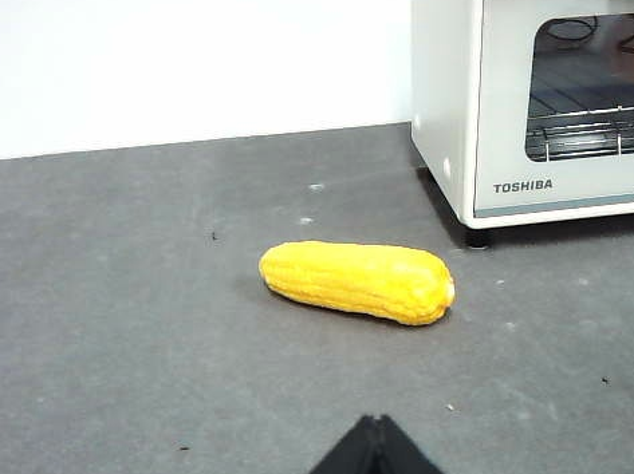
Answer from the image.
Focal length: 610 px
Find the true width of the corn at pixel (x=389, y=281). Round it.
4 cm
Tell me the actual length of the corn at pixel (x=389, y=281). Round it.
13 cm
